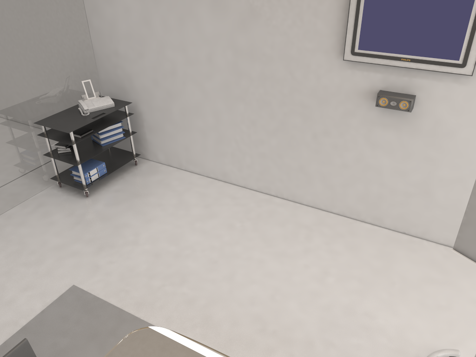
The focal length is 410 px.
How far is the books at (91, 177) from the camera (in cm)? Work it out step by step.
Opposite edges: (70, 175), (107, 172)
Actual size: about 44.0 cm
Size in pixels = sqrt((107 - 70)^2 + (175 - 172)^2) = 37 px
Distance from the camera = focal length * actual size / size in pixels = 410 * 44.0 / 37 = 487.6 cm
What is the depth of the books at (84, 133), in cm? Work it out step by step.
Opposite edges: (74, 136), (89, 128)
Actual size: about 19.3 cm
Size in pixels = sqrt((89 - 74)^2 + (136 - 128)^2) = 17 px
Distance from the camera = focal length * actual size / size in pixels = 410 * 19.3 / 17 = 465.5 cm
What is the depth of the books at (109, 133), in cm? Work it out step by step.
Opposite edges: (92, 136), (123, 127)
Actual size: about 38.8 cm
Size in pixels = sqrt((123 - 92)^2 + (136 - 127)^2) = 32 px
Distance from the camera = focal length * actual size / size in pixels = 410 * 38.8 / 32 = 497.1 cm
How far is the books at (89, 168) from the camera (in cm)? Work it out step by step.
Opposite edges: (74, 174), (103, 162)
Actual size: about 37.5 cm
Size in pixels = sqrt((103 - 74)^2 + (174 - 162)^2) = 31 px
Distance from the camera = focal length * actual size / size in pixels = 410 * 37.5 / 31 = 496.0 cm
